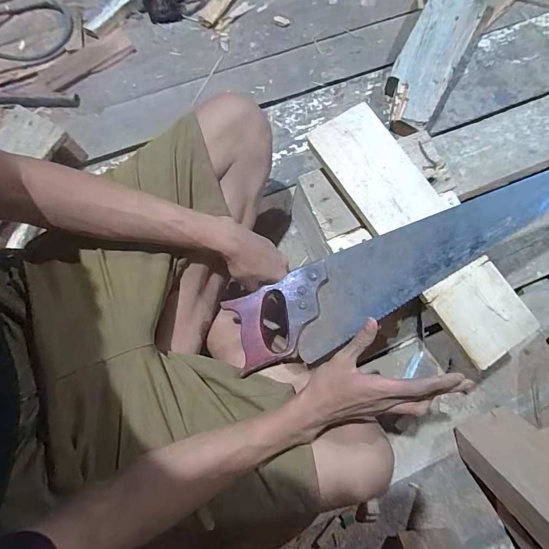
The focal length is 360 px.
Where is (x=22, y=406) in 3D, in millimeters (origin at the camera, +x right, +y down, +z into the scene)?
(-249, 132, 374)

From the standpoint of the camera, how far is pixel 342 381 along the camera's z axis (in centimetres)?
38.3

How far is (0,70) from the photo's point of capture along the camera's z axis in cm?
74.2

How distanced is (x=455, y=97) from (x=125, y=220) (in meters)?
0.669

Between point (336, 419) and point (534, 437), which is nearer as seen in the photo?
point (336, 419)

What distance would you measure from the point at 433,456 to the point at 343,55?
767 mm

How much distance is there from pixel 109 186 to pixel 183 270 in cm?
12.9

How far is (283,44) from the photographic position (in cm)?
74.7

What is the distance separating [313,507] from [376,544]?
0.206 meters

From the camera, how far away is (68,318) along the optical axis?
418mm

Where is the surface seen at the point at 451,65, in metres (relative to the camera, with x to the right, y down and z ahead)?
(0.329, -0.387, 0.650)

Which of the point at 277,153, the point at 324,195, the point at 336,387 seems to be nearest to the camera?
the point at 336,387

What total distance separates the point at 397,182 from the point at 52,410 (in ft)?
1.620

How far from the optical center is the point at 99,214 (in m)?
0.399

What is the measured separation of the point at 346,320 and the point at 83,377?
310mm

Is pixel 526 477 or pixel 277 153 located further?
pixel 277 153

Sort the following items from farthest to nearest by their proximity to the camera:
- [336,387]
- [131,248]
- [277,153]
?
[277,153] → [131,248] → [336,387]

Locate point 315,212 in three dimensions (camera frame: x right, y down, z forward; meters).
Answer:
(0.062, -0.091, 0.521)

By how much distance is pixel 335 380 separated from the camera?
386mm

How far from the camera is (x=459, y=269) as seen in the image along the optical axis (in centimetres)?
46.1

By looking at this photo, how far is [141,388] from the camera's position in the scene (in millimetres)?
419

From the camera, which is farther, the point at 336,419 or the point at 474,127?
the point at 474,127

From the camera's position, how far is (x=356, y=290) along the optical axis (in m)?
0.462
